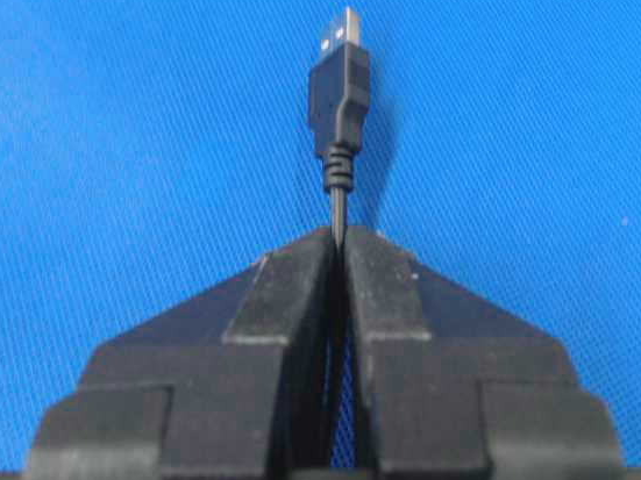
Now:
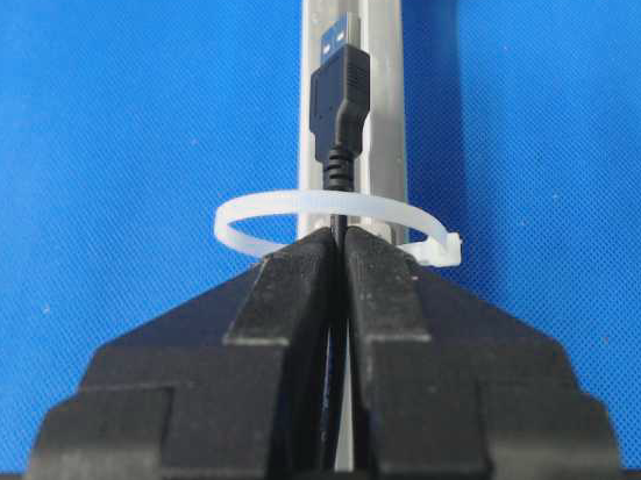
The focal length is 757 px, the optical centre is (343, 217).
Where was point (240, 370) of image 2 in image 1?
on the gripper
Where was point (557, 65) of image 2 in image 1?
out of view
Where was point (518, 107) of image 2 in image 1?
out of view
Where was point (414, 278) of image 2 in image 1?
on the gripper
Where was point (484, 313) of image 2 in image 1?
on the gripper
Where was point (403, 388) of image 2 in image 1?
on the gripper
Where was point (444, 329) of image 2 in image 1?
on the gripper
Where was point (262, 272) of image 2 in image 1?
on the gripper
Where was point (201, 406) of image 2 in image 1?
on the gripper
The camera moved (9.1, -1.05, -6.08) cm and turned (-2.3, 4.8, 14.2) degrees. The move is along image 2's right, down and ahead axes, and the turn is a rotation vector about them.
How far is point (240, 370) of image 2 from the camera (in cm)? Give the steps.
In image 1: it moves with the camera, so can't triangulate
Estimated depth ≈ 7.6 cm
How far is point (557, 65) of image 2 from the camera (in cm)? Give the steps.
In image 1: out of view, so can't triangulate
Estimated depth ≈ 24.6 cm
